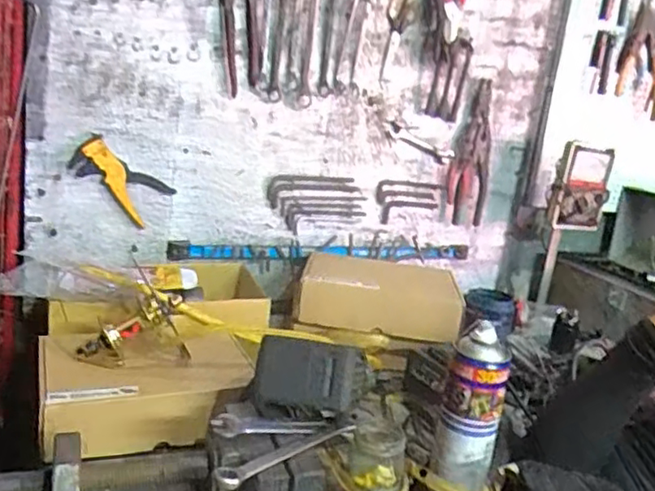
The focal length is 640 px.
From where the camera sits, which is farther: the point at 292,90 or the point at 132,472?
the point at 292,90

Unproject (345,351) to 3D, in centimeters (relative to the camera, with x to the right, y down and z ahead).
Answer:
(2.0, 11.4, 68.3)

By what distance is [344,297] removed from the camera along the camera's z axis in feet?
3.519

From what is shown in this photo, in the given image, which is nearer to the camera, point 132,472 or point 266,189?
point 132,472

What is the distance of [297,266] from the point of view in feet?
4.091

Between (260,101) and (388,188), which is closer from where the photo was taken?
(260,101)

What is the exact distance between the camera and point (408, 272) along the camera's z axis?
1.154m

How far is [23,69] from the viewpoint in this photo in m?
1.008

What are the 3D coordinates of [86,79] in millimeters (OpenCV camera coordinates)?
(-396, -273, 1045)

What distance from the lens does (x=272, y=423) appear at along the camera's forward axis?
0.680 m

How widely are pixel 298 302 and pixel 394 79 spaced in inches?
18.39

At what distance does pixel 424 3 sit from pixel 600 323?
2.365ft

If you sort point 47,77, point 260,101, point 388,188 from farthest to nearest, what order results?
point 388,188
point 260,101
point 47,77

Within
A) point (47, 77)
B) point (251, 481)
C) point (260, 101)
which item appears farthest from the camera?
point (260, 101)

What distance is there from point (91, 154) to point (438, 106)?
0.662 metres

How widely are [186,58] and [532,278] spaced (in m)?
0.942

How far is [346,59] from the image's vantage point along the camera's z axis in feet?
3.748

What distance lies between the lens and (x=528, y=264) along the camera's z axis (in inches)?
59.85

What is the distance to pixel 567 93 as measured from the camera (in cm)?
137.3

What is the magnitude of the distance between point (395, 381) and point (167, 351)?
34.9 centimetres

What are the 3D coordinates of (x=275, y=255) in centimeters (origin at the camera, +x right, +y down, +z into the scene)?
(-10.0, 1.9, 121.3)

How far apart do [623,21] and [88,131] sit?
1110 mm

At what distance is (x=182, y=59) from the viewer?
1.079m
